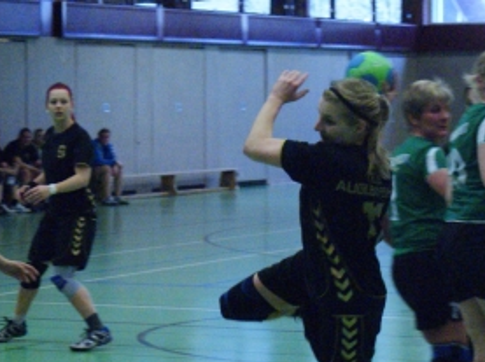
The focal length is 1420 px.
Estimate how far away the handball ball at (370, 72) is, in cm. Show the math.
Edge pixels: (349, 60), (396, 82)
True span ≈ 24.3 cm
Apparent span = √((396 − 349)² + (82 − 60)²) = 52 px
Depth = focal length × true span ÷ apparent span = 1420 × 24.3 ÷ 52 = 663.6 cm
